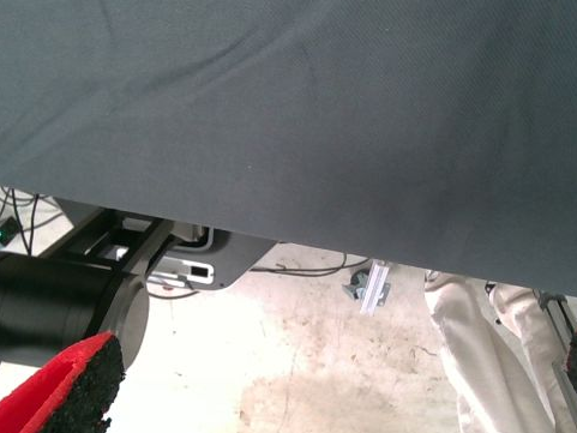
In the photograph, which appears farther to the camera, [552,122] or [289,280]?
[289,280]

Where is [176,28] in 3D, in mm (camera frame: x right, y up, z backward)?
(-41, 70, -175)

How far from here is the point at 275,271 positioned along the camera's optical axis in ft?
5.095

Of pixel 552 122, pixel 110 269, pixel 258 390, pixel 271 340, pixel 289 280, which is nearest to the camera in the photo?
pixel 552 122

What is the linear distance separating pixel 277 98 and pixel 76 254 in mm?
517

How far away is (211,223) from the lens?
0.224 meters

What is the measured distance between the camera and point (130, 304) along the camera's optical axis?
0.520 m

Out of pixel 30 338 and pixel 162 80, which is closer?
pixel 162 80

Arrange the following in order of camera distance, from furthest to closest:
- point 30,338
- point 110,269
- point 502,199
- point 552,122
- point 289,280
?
point 289,280 > point 110,269 > point 30,338 > point 502,199 > point 552,122

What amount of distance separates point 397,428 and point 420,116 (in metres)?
2.121

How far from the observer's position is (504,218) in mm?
207

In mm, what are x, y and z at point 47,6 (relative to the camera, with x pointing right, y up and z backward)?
(-88, 77, -175)

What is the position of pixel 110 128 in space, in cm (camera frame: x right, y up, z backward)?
(-7.5, 3.7, -20.1)

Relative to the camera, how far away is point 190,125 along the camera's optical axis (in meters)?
0.197

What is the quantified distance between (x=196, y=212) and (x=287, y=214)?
4.3 cm

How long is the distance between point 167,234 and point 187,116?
0.595 m

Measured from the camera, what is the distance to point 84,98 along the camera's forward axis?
194 mm

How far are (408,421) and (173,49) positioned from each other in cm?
210.3

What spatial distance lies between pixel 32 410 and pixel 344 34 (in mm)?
151

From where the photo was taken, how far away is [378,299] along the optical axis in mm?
1375

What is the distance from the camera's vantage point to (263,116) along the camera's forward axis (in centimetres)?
19.2

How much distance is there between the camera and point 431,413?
1.908 metres
